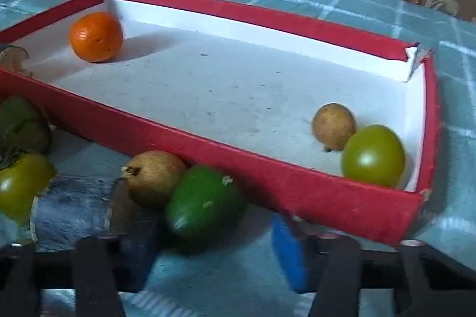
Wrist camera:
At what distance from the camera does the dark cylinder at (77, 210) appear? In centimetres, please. Approximately 13.1 cm.
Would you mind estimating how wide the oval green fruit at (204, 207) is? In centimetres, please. It measures about 3.4 cm.
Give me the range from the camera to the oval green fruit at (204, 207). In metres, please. About 0.141 m from the camera.
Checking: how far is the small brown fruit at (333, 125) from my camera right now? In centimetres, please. Close to 20.7 cm.
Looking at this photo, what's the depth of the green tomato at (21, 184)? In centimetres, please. Around 14.8 cm.
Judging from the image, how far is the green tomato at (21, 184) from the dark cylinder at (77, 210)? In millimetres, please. Best guess: 38 mm.
